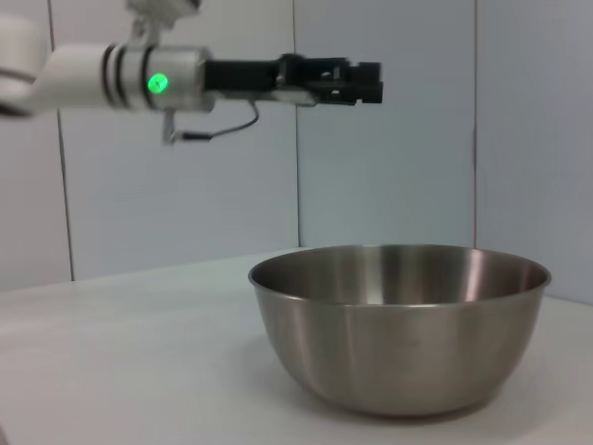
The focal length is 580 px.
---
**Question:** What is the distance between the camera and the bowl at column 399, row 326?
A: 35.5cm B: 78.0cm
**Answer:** A

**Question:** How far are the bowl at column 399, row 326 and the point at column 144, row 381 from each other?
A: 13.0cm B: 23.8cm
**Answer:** B

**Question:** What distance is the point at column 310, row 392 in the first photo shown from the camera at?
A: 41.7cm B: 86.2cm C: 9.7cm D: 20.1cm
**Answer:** A

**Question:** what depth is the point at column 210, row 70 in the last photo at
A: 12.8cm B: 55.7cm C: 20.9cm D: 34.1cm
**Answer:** B

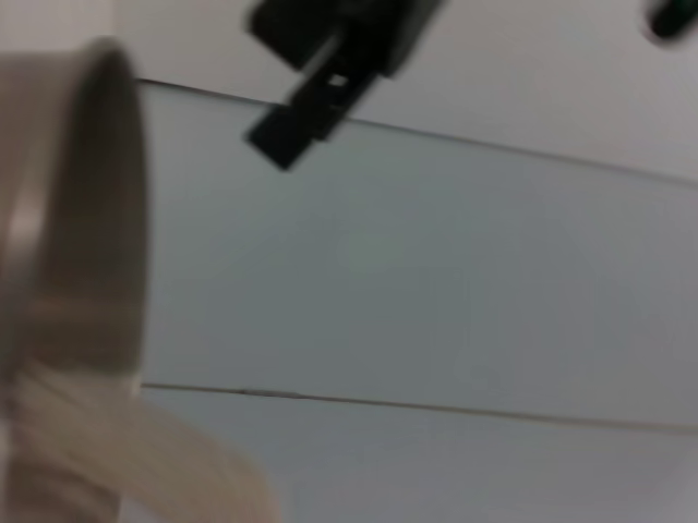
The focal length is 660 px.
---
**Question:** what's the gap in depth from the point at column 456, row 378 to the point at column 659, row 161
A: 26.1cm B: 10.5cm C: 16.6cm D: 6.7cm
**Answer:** C

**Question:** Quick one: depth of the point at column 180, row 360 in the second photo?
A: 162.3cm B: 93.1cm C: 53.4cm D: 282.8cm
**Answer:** C

